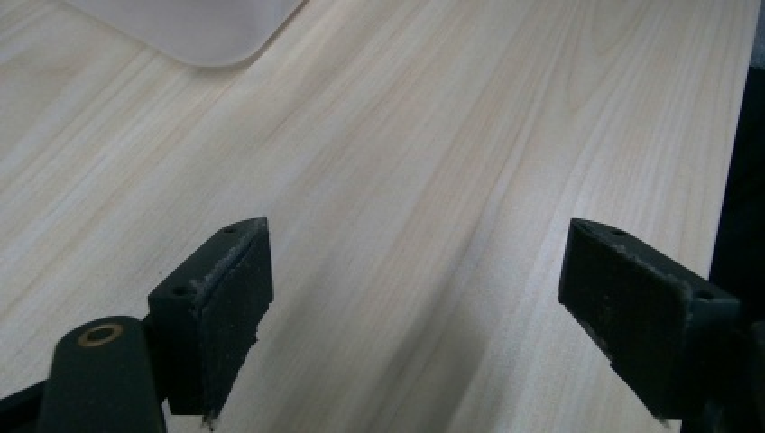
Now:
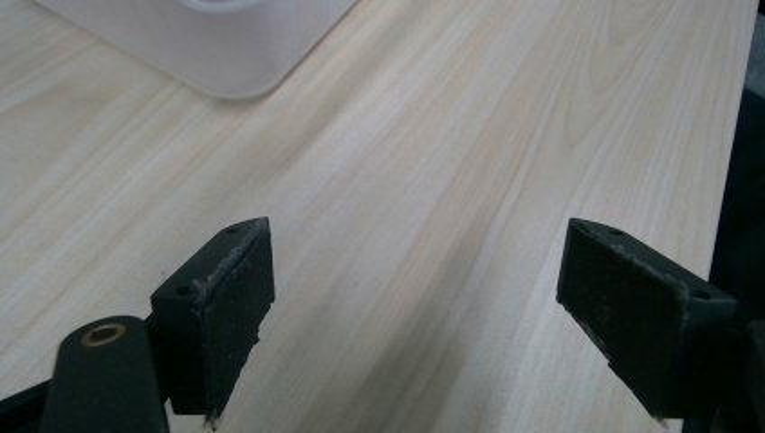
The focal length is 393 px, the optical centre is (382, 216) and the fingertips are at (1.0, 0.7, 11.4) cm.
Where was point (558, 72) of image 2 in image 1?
[559, 31]
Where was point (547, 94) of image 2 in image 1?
[548, 55]
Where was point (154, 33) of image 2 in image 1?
out of view
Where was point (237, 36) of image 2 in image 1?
out of view
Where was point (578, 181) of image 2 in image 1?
[580, 147]
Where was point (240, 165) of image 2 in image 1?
[223, 138]
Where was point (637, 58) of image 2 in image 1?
[642, 15]
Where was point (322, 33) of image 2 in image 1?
out of view
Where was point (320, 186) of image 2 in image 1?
[309, 159]
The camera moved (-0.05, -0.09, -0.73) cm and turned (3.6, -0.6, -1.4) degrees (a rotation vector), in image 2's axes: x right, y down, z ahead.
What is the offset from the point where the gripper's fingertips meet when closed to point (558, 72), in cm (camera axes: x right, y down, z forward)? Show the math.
Same point in image 1: (559, 31)
Lens distortion: small
Corrected for the turn = (559, 31) rotated by (-3.6, 0.6, 1.4) degrees = (563, 64)
Disparity in y = 64 - 72 = -8 px, too small to triangulate
Estimated depth ~ 19.2 cm
Right of the camera = (x - centre x) * depth / focal length = (558 - 382) * 19.2 / 393 = 8.6 cm
Down from the camera = (y - centre y) * depth / focal length = (72 - 216) * 19.2 / 393 = -7.0 cm
Offset = (right, down, depth) - fingertips = (8.6, -7.0, 19.2) - (1.0, 0.7, 11.4) = (7.6, -7.7, 7.8) cm
Would the fingertips close on that exact spot? no
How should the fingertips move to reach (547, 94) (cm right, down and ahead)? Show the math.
Same point in image 1: (548, 55)
Lens distortion: small
Corrected for the turn = (548, 55) rotated by (-3.6, 0.6, 1.4) degrees = (553, 87)
Disparity in y = 87 - 94 = -7 px, too small to triangulate
Estimated depth ~ 18.5 cm
Right of the camera = (x - centre x) * depth / focal length = (547 - 382) * 18.5 / 393 = 7.8 cm
Down from the camera = (y - centre y) * depth / focal length = (94 - 216) * 18.5 / 393 = -5.7 cm
Offset = (right, down, depth) - fingertips = (7.8, -5.7, 18.5) - (1.0, 0.7, 11.4) = (6.8, -6.4, 7.1) cm
Would the fingertips close on that exact spot? no
